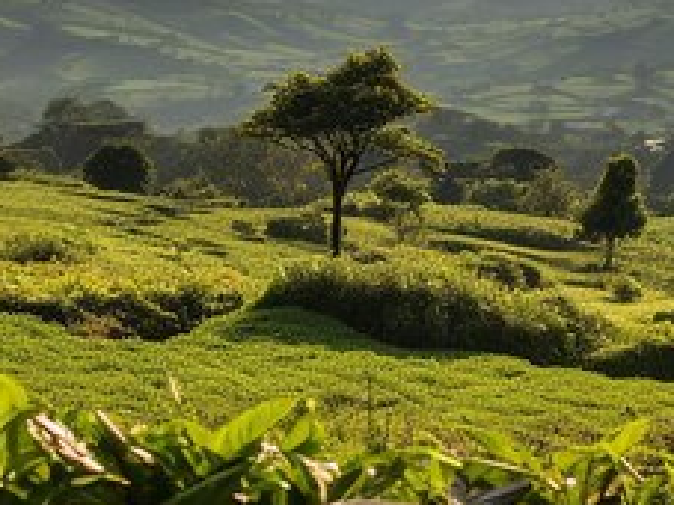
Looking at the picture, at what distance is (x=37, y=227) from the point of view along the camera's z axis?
20.3 m

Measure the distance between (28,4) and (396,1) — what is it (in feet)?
35.5

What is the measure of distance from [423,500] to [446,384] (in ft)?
43.5

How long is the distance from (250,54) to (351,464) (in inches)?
2017

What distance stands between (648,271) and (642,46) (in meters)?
37.5

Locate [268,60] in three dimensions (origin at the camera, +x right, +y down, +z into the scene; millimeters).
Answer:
(-1895, -5290, 52141)

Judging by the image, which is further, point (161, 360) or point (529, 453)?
point (161, 360)

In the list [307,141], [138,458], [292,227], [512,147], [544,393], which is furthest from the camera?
[512,147]

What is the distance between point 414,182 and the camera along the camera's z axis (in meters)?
26.0

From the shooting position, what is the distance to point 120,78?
52417 mm

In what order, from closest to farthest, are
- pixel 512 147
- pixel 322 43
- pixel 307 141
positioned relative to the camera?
pixel 307 141, pixel 512 147, pixel 322 43

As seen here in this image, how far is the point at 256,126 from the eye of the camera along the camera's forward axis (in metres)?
27.9

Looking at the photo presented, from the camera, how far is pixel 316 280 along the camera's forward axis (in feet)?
59.0

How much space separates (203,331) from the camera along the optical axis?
56.4 ft

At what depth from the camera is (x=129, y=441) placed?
251 cm

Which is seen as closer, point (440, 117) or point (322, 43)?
point (440, 117)

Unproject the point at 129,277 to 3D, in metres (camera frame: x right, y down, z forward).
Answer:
(-2.06, 0.25, 18.53)

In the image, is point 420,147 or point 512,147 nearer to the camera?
point 420,147

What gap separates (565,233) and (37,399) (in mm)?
23383

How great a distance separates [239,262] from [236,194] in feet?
27.8

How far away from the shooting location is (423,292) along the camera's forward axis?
17.7 metres

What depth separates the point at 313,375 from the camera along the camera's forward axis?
15.5 metres

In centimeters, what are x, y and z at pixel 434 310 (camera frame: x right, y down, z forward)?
(92, 54, 1752)
